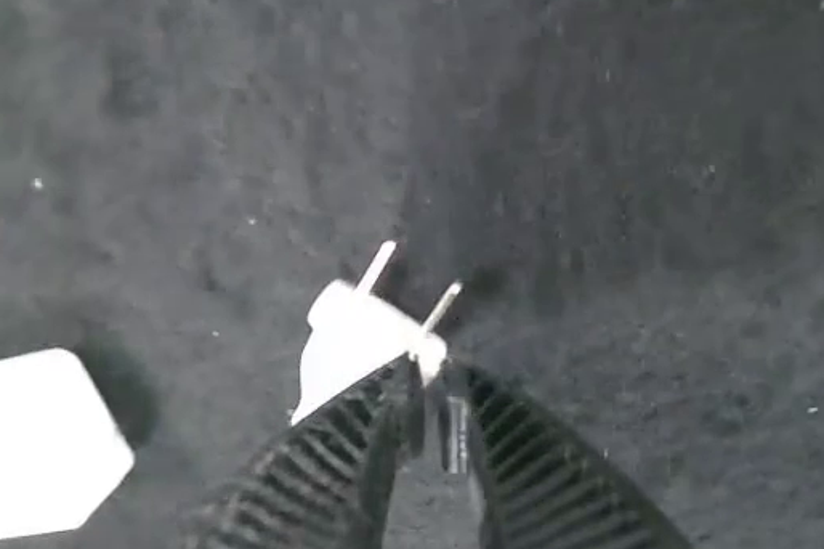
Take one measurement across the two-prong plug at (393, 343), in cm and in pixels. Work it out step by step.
True size ~ 2.6 cm
Edge pixels: (308, 325), (446, 355)
Size in pixels = sqrt((446 - 308)**2 + (355 - 325)**2) = 141 px
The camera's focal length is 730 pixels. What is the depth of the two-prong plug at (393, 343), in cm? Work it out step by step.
Distance from the camera = focal length * true size / size in pixels = 730 * 2.6 / 141 = 13.5 cm
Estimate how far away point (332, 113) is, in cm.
11.7
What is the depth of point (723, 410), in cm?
13.3
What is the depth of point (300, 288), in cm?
13.1
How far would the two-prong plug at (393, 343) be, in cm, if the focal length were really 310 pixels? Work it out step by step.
Distance from the camera = focal length * true size / size in pixels = 310 * 2.6 / 141 = 5.7 cm
